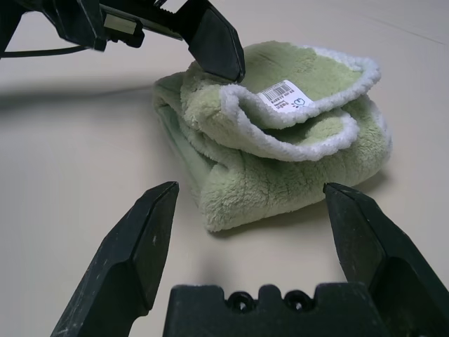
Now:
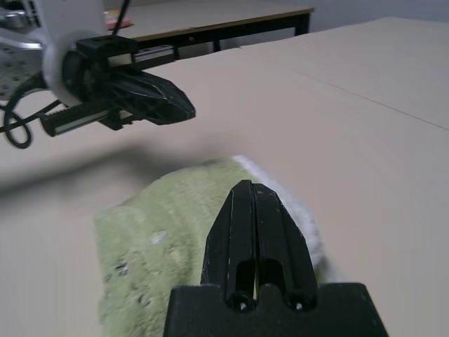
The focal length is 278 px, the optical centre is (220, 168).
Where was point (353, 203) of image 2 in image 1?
[384, 99]
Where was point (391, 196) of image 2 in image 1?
[420, 98]
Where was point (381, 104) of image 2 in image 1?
[422, 36]
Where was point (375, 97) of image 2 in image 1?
[417, 30]
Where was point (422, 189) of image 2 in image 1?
out of view
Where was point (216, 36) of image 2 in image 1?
out of view
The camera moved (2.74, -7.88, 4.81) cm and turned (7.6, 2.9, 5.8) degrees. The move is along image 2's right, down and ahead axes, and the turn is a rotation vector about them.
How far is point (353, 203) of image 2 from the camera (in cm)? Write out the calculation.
In image 1: (384, 99)
Lens distortion: small
Without the rotation = (384, 99) rotated by (-7.6, -2.9, -5.8) degrees = (356, 124)
Shift in y = 124 - 203 = -79 px
Pixels from centre = 124 - 168 = -44 px
Depth = (focal length * move down - pixels from centre * move ahead) / shift = (278 * (-7.88) - (-44) * 4.81) / (-79) = (-2190.64 - (-211.64)) / (-79) = -1979 / (-79) = 25.1 cm
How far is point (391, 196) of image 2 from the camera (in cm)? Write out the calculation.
In image 1: (420, 98)
Lens distortion: small
Without the rotation = (420, 98) rotated by (-7.6, -2.9, -5.8) degrees = (389, 120)
Shift in y = 120 - 196 = -76 px
Pixels from centre = 120 - 168 = -48 px
Depth = (focal length * move down - pixels from centre * move ahead) / shift = (278 * (-7.88) - (-48) * 4.81) / (-76) = (-2190.64 - (-230.88)) / (-76) = -1959.76 / (-76) = 25.8 cm
